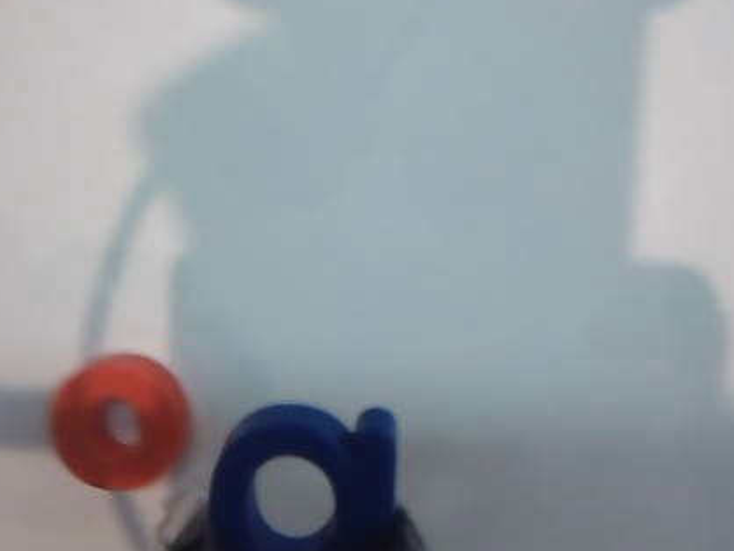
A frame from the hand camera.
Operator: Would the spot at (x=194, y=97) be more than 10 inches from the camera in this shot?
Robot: No.
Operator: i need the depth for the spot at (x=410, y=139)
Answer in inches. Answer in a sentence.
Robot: From the lens, the spot at (x=410, y=139) is about 5.2 inches away.
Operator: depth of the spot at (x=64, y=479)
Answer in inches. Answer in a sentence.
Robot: The z-distance from the camera to the spot at (x=64, y=479) is 6.1 inches.
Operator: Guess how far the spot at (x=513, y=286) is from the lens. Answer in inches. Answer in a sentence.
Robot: The estimated depth of the spot at (x=513, y=286) from the camera is 5.4 inches.
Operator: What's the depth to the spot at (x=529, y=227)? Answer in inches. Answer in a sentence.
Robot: From where the picture was taken, the spot at (x=529, y=227) is about 5.3 inches away.
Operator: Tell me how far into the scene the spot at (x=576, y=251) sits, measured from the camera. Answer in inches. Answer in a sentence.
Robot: From the lens, the spot at (x=576, y=251) is about 5.3 inches away.
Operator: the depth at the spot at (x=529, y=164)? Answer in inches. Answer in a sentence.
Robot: The spot at (x=529, y=164) lies at roughly 5.2 inches from the camera.
